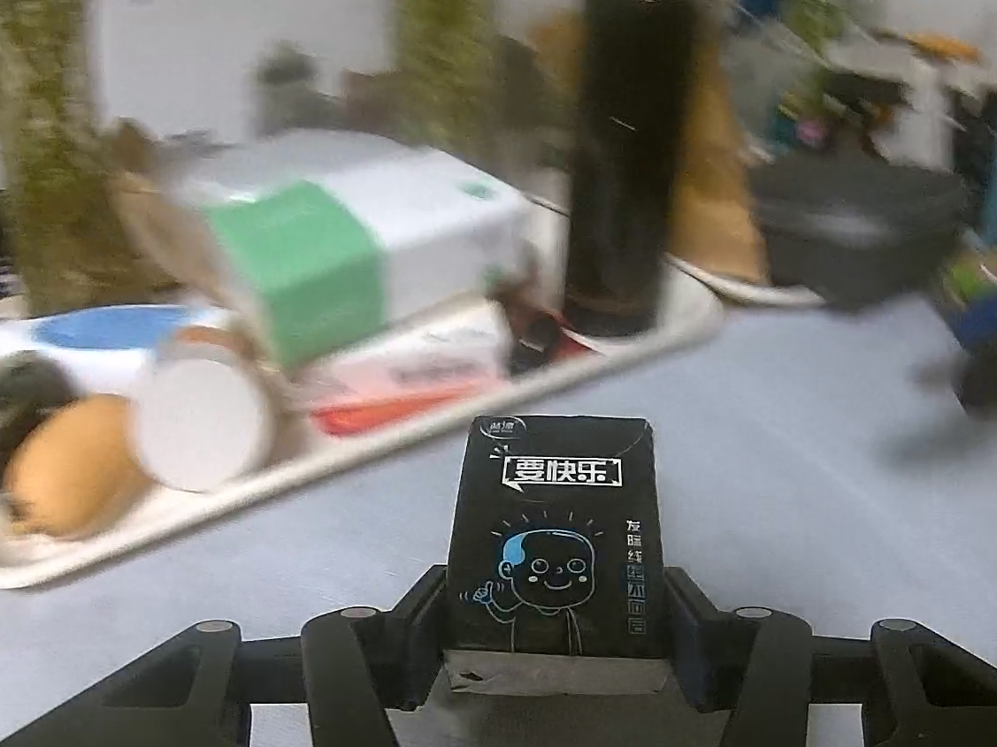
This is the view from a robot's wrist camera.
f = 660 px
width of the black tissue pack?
Probably around 4.6 cm.
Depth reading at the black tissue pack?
I'd say 14.1 cm.
